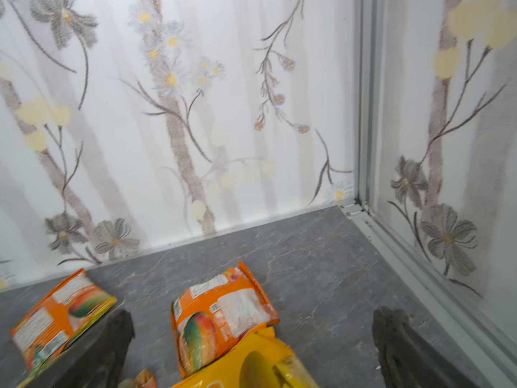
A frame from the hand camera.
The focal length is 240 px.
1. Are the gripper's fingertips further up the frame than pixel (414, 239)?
No.
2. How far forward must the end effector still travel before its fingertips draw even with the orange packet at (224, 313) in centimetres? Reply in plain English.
In the pointing direction, the distance still to close between the jaws and the orange packet at (224, 313) is 16.5 centimetres.
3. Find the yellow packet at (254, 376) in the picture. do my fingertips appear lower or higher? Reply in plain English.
In the picture, the fingertips appear higher than the yellow packet at (254, 376).
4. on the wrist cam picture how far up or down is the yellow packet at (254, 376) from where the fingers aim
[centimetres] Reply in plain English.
To bring the jaws onto the yellow packet at (254, 376) vertically in the wrist view, the gripper should travel 18.1 centimetres down.
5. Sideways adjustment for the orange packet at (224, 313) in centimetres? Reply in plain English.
Lining my fingers up with the orange packet at (224, 313) takes a sideways move of 3.3 centimetres to the left.
